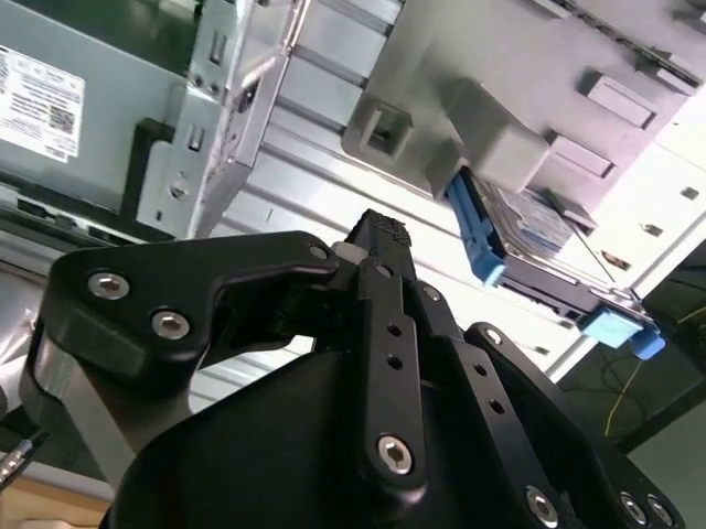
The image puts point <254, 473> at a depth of 0.061 m.
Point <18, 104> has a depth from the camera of 0.190 m.
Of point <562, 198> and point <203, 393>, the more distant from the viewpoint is point <203, 393>.
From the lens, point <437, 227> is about 0.389 m away.
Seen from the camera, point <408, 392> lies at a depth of 0.079 m.
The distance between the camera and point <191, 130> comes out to 0.181 m.
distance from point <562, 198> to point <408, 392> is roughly 0.321 m
